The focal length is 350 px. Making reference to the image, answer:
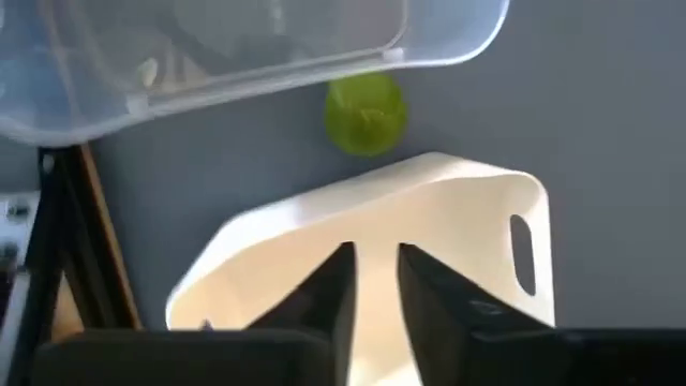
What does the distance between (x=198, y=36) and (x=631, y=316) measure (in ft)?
1.468

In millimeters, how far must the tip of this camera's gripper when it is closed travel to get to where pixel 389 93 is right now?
119

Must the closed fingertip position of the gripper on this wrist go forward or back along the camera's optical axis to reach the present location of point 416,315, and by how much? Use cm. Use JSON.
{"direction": "back", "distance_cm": 2.5}

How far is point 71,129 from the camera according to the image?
21.1cm

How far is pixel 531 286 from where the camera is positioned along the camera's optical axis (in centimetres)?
30.6

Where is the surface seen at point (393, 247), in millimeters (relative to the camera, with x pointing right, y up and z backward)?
(35, -37, -255)

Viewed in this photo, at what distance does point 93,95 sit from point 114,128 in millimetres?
22

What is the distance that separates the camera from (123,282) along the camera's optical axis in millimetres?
256

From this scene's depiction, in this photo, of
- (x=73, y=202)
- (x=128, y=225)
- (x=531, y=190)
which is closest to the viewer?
(x=531, y=190)

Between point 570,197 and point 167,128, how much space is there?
307 mm

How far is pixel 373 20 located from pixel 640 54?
0.626ft

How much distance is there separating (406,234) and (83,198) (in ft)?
0.725

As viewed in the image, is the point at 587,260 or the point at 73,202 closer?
the point at 73,202

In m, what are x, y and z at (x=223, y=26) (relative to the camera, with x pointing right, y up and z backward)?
(-0.073, 0.101, -0.205)

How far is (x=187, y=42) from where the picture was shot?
20.6 cm

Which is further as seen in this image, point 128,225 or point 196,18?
point 128,225

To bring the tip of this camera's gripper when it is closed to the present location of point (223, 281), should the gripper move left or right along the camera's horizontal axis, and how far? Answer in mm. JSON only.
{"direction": "left", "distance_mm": 88}

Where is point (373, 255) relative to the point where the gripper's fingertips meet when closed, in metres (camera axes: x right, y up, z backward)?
(0.010, -0.024, -0.143)

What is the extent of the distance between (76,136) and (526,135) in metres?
0.304

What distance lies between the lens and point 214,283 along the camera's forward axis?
0.216 meters

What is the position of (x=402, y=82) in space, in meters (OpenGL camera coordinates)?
(0.038, 0.077, -0.232)

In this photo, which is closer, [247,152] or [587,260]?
[247,152]

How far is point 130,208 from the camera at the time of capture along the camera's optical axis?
24.6 cm

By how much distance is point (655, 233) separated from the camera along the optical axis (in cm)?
30.2

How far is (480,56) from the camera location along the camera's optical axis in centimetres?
23.0

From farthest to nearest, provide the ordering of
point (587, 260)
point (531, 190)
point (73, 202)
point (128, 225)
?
point (587, 260)
point (128, 225)
point (73, 202)
point (531, 190)

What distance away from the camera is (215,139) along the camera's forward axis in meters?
0.235
